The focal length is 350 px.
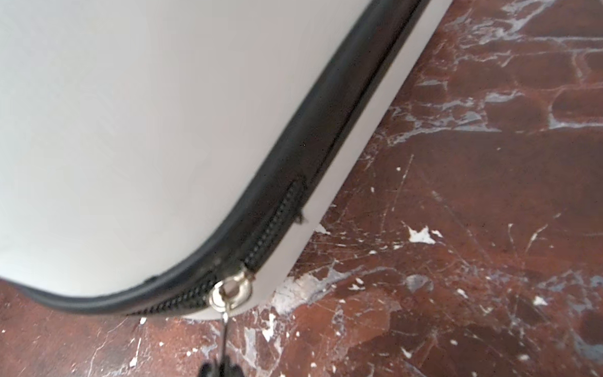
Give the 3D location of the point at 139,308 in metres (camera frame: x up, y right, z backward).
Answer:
(-0.028, -0.041, -0.081)

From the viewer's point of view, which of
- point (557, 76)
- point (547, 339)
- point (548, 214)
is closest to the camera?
point (547, 339)

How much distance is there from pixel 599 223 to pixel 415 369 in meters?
0.108

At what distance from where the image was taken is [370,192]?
0.705 feet

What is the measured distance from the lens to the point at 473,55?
0.807 ft

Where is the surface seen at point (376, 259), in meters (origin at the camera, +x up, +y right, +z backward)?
(-0.035, 0.036, -0.200)

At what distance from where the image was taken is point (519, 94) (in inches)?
9.15

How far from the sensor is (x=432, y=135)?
226 millimetres

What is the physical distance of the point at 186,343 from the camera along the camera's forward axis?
187mm

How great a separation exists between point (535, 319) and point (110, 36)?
205mm

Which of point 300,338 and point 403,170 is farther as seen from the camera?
point 403,170

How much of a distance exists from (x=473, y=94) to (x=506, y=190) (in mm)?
58

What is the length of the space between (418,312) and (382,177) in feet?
0.227

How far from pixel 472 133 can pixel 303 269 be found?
120 mm

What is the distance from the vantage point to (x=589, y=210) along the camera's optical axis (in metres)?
0.205

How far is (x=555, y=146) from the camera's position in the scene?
0.718ft

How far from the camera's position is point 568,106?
22.7cm

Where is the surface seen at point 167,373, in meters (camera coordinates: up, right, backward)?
(-0.095, -0.074, -0.181)

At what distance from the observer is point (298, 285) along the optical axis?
0.196 m

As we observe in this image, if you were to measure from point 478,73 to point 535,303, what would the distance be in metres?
0.124

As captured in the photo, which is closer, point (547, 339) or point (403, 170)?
point (547, 339)

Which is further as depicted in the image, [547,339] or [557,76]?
[557,76]

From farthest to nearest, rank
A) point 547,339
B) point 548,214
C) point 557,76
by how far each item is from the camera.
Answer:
1. point 557,76
2. point 548,214
3. point 547,339
